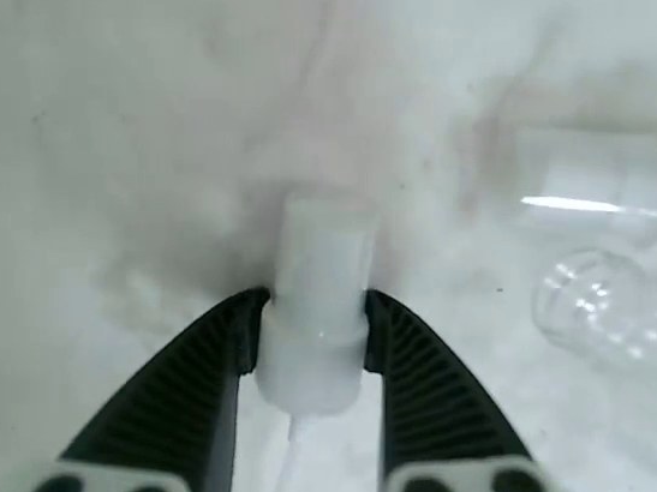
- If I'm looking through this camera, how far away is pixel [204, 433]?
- 9.1 centimeters.
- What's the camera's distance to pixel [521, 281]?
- 13.7 centimeters.
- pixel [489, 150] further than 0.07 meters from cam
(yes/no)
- Yes.
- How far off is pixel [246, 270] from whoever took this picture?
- 13.8 centimeters.
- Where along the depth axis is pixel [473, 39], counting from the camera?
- 11.6 centimeters.
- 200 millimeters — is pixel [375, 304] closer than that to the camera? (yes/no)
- Yes.
